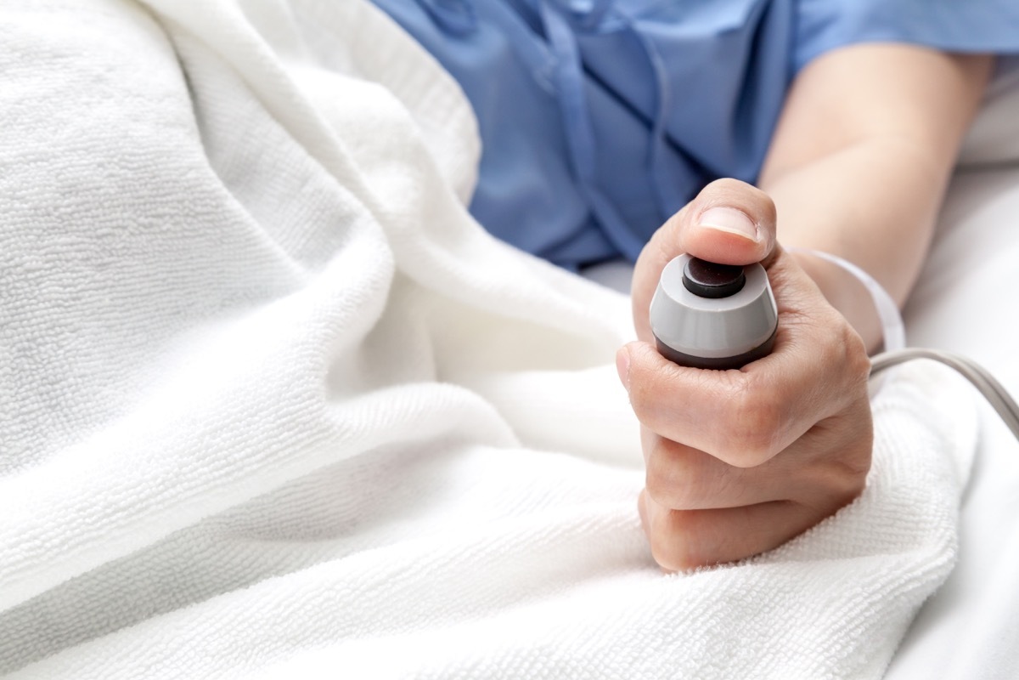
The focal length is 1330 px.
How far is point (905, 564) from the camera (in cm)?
39.2
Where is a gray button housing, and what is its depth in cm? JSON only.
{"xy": [713, 320], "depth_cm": 35.1}
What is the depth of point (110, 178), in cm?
40.2
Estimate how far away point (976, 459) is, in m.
0.45
